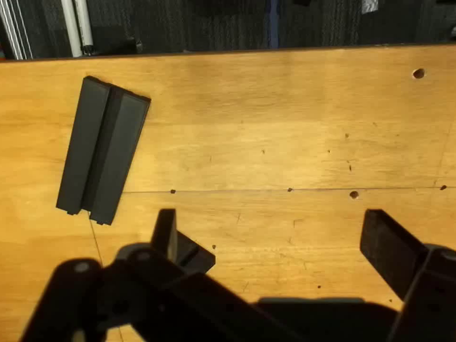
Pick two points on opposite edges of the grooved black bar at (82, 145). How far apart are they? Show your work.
Physical size ≈ 2.5 cm
Opposite edges: (70, 142), (94, 149)
Size in pixels = √((94 − 70)² + (149 − 142)²) = 25 px
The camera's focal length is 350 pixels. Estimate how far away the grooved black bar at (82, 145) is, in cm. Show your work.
Depth = focal length × physical size / size in pixels = 350 × 2.5 / 25 = 35.0 cm
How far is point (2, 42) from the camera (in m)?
0.978
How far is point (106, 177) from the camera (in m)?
0.364
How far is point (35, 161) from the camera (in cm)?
38.1
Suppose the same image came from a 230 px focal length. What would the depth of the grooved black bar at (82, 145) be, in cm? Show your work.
Depth = focal length × physical size / size in pixels = 230 × 2.5 / 25 = 23.0 cm
